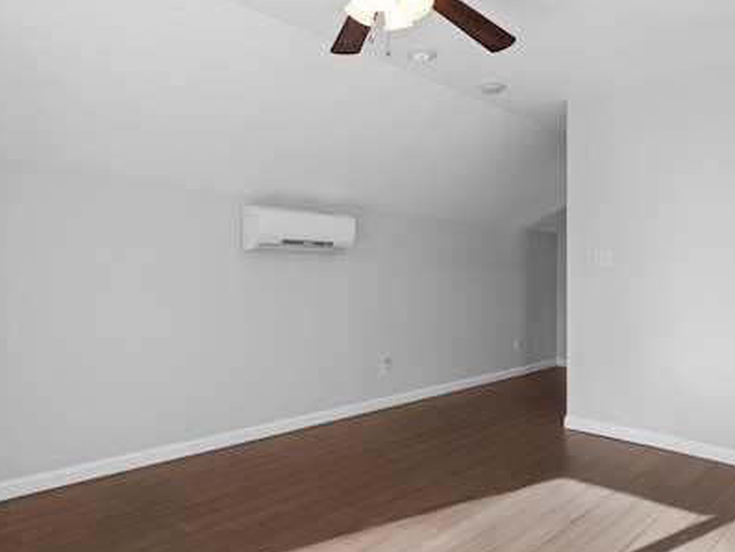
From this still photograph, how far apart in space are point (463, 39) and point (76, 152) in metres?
2.29

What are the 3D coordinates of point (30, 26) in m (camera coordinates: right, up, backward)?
(-1.48, 1.11, -2.59)

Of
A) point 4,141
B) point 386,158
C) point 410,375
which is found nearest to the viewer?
point 4,141

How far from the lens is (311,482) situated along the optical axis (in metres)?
3.14

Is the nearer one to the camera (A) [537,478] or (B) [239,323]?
(A) [537,478]

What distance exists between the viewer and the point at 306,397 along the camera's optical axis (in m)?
4.33

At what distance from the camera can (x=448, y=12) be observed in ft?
6.90

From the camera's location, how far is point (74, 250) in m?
3.31

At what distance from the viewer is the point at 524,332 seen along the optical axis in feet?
21.0

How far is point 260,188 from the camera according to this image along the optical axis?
13.2 ft

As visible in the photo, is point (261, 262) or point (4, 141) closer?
point (4, 141)

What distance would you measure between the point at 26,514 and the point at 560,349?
591cm

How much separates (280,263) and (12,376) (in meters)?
1.79

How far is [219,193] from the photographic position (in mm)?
3890

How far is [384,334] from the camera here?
488 centimetres

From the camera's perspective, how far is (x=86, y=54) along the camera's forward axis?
2.78m

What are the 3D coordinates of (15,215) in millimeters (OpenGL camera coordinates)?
(-1883, 323, -3130)

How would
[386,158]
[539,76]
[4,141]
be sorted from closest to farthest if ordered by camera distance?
[4,141] → [539,76] → [386,158]

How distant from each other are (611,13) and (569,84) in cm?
101

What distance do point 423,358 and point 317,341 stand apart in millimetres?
1275

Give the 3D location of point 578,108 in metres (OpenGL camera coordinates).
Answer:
(1.62, 1.27, -3.95)

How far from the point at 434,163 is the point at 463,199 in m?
0.80

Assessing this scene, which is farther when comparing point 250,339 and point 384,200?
point 384,200
